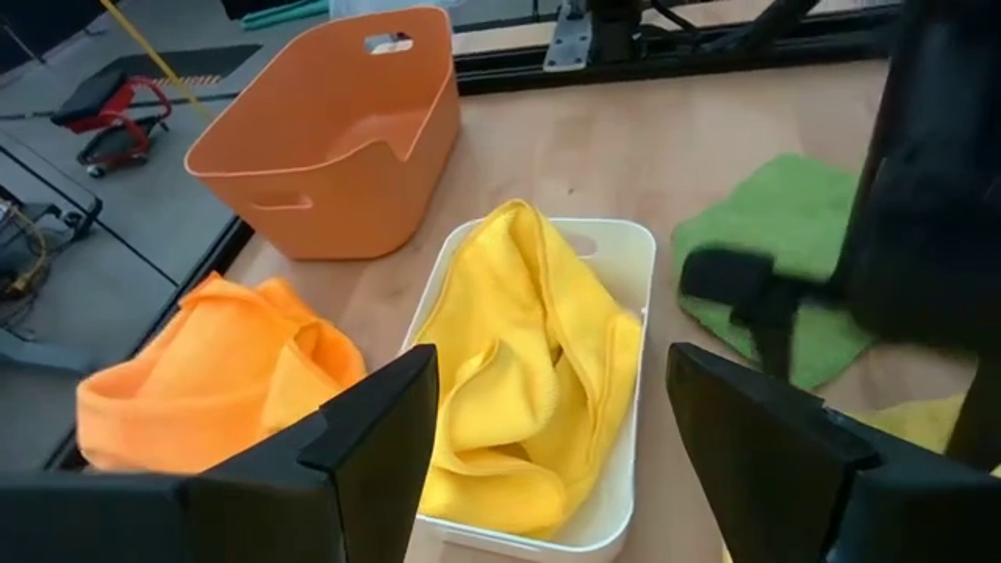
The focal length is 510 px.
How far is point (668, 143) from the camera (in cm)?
48.8
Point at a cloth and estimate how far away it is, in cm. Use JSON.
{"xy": [534, 333], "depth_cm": 28.2}
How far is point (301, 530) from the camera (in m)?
0.05
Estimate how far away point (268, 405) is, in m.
0.32
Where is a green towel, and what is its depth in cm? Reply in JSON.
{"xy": [779, 218], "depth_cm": 36.9}
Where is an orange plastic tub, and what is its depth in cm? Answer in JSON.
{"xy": [279, 149], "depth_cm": 52.0}
